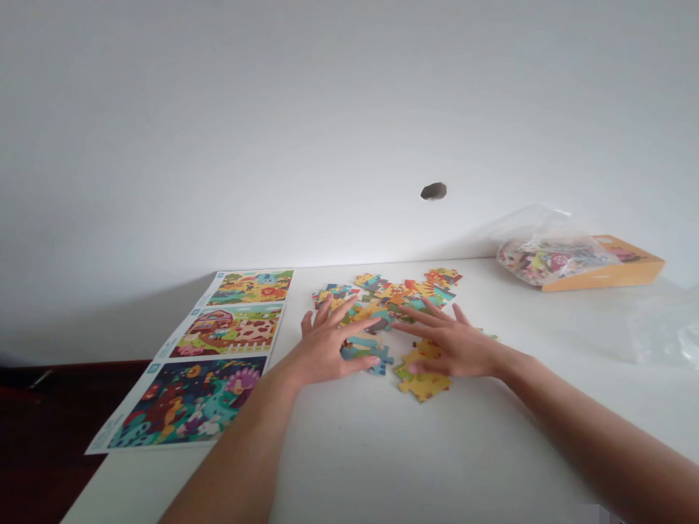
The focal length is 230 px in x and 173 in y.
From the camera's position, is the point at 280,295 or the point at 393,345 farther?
the point at 280,295

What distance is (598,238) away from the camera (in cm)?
43.5

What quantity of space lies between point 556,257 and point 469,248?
15.2 centimetres

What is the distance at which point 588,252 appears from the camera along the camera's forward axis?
36.3cm

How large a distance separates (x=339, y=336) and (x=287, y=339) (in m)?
0.113

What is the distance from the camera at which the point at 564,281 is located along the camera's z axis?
393 millimetres

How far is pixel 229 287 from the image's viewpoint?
49.5cm

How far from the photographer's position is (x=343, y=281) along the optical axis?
0.478 meters

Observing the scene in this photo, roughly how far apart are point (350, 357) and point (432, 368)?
11.5cm

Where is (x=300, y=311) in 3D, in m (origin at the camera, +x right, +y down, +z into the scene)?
(-0.087, 0.117, 0.419)

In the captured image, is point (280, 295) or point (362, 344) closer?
point (362, 344)

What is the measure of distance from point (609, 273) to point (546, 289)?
11.7cm

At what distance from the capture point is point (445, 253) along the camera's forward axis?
1.730 feet

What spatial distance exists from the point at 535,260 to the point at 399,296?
0.836 feet

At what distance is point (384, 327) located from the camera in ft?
1.237

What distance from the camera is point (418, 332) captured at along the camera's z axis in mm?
323

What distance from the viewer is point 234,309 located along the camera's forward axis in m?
0.440

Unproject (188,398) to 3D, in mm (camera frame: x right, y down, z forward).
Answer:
(-211, 237, 317)

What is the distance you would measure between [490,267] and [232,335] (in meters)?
0.522

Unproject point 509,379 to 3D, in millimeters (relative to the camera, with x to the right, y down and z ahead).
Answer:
(177, 171, 241)

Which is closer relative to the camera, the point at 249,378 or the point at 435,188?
the point at 249,378

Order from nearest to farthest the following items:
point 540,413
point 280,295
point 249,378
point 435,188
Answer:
1. point 540,413
2. point 249,378
3. point 435,188
4. point 280,295

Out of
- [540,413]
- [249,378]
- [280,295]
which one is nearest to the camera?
[540,413]
